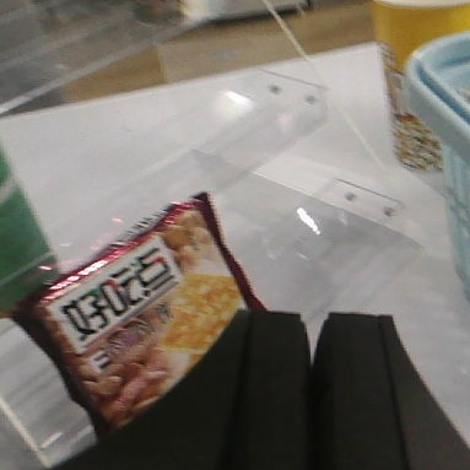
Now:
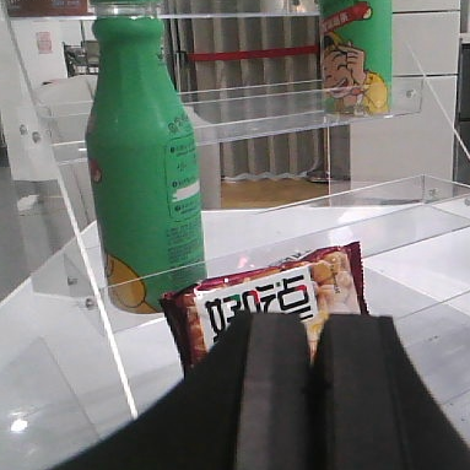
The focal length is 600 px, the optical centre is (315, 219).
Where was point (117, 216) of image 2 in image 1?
out of view
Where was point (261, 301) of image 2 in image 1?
[122, 287]
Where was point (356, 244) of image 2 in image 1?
[205, 195]
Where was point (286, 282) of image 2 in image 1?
[141, 260]
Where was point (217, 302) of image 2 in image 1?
[74, 303]
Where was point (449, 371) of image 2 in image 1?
[318, 273]
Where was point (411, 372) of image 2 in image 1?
on the gripper
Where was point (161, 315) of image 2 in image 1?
[16, 321]
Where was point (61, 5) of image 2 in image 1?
out of view
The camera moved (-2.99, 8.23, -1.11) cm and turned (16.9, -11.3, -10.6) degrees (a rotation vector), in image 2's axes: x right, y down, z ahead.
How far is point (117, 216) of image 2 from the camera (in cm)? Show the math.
In image 1: out of view, so can't triangulate
Depth by eye ≈ 36.8 cm
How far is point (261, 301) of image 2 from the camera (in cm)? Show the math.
In image 1: (122, 287)
Lens distortion: small
With the camera's turn undone = (122, 287) rotated by (-16.9, 11.3, 10.6) degrees = (212, 442)
Disparity in y = 442 - 301 = 141 px
Pixels from centre = 442 - 219 = 223 px
Depth = (focal length * move down - pixels from centre * move ahead) / disparity = (600 * 8.23 - 223 * (-1.11)) / 141 = (4938 - (-247.53)) / 141 = 5185.53 / 141 = 36.8 cm
